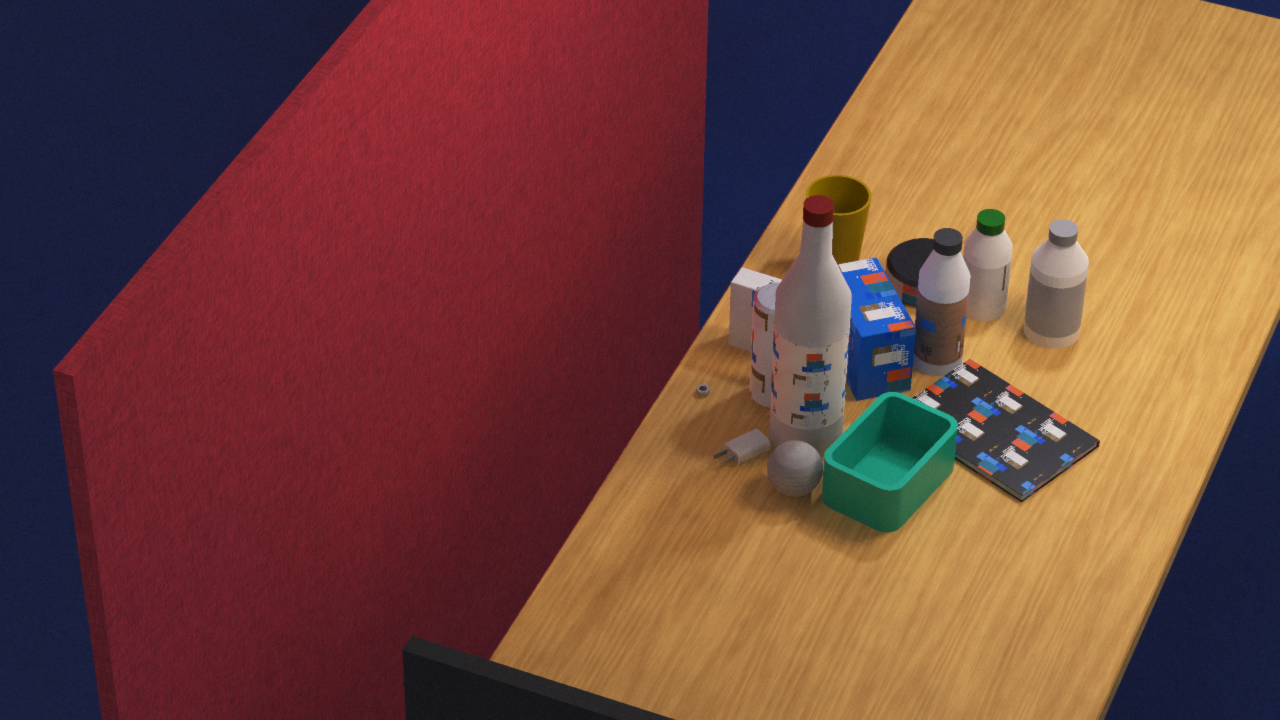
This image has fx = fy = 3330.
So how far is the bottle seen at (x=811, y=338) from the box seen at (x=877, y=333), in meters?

0.14

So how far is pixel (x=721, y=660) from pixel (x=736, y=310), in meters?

0.47

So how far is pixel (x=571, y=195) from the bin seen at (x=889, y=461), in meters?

0.80

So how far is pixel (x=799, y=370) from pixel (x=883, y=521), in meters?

0.17

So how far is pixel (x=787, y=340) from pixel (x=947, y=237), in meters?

0.22

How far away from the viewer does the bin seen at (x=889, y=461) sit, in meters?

3.41

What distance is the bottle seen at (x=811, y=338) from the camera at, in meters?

3.31

